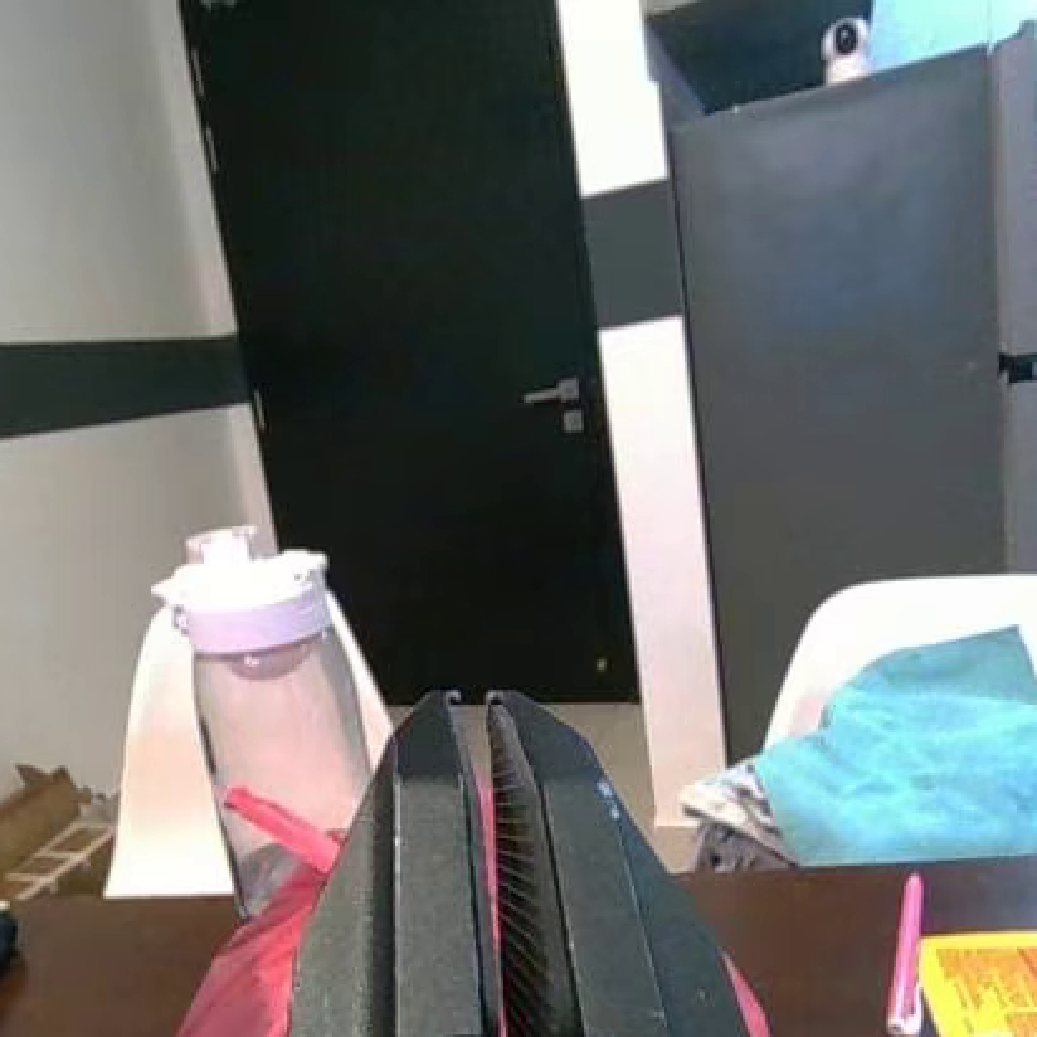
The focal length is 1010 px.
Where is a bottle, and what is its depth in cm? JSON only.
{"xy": [275, 685], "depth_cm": 44.3}
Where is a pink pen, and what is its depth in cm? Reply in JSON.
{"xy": [907, 962], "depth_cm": 44.0}
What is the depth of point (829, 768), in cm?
79.8
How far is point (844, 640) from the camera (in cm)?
95.1
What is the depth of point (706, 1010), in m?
0.069
